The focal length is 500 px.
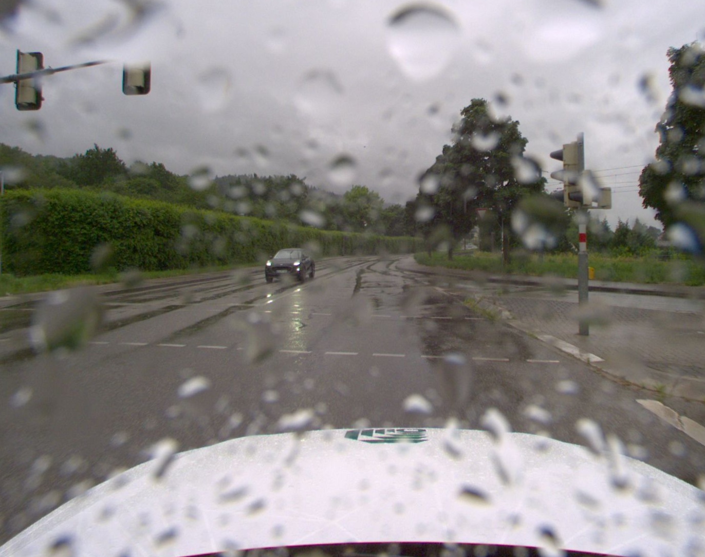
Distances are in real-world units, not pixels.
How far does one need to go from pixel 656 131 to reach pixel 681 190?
293 cm

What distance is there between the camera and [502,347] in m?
7.43

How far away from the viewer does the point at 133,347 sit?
26.5 ft

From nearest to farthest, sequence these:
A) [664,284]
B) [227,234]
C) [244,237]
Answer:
[664,284], [227,234], [244,237]

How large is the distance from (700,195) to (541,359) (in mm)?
15623

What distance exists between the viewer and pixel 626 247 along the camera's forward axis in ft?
226

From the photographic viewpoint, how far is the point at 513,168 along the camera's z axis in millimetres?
24713

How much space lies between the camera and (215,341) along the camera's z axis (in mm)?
8155

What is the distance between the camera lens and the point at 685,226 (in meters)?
19.2

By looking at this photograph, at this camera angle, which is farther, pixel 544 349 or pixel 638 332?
pixel 638 332

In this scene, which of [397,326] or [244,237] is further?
[244,237]

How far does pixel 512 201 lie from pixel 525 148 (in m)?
3.41

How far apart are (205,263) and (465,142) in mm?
18605

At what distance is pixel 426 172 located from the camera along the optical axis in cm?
3788

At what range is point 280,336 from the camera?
8575mm

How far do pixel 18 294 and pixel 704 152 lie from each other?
24.3 meters

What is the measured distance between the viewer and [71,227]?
23713 millimetres

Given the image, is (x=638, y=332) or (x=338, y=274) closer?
(x=638, y=332)

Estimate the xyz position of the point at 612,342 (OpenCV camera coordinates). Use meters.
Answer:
(4.04, 0.97, 7.60)

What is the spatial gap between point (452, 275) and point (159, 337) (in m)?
18.9

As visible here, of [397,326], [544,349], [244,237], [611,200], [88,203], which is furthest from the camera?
[244,237]

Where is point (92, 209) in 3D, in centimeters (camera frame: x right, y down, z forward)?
(-1232, -333, 2427)

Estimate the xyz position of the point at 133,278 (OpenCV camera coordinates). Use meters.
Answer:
(-9.69, -0.05, 22.90)
